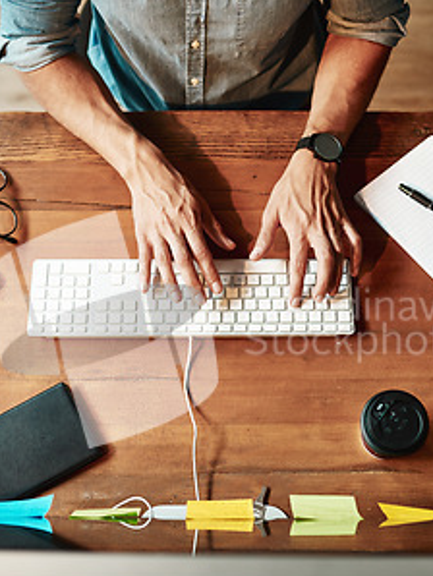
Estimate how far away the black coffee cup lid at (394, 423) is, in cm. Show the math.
Opposite edges: (359, 423), (429, 423)
Physical size ≈ 9.6 cm
Size in the image = 429 - 359 = 70 px
Focal length ≈ 660 px
Distance from the camera = focal length * physical size / size in the image = 660 * 9.6 / 70 = 90.5 cm
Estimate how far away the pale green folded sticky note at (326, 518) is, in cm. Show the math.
Opposite edges: (291, 516), (361, 516)
Physical size ≈ 9.4 cm
Size in the image = 361 - 291 = 70 px
Distance from the camera = focal length * physical size / size in the image = 660 * 9.4 / 70 = 88.6 cm
